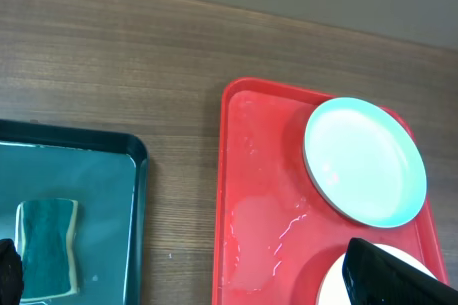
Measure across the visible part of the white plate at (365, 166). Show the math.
Actual size ≈ 18.3 cm
Opposite edges: (313, 112), (415, 214)
Size in the image = √((415 − 313)² + (214 − 112)²) = 144 px
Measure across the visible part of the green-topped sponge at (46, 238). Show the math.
Actual size ≈ 8.9 cm
Opposite edges: (46, 199), (46, 299)
Size in the image = 299 − 199 = 100 px
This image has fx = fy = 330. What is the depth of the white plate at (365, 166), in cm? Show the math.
Distance = focal length × actual size / size in the image = 330 × 18.3 / 144 = 41.9 cm
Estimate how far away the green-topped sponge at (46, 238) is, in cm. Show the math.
Distance = focal length × actual size / size in the image = 330 × 8.9 / 100 = 29.4 cm
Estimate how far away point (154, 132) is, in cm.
40.2
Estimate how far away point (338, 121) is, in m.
0.47
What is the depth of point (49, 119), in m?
0.38
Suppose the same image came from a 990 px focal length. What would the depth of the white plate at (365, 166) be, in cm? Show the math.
Distance = focal length × actual size / size in the image = 990 × 18.3 / 144 = 125.8 cm
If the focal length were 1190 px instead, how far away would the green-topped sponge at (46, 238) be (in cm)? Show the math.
Distance = focal length × actual size / size in the image = 1190 × 8.9 / 100 = 105.9 cm
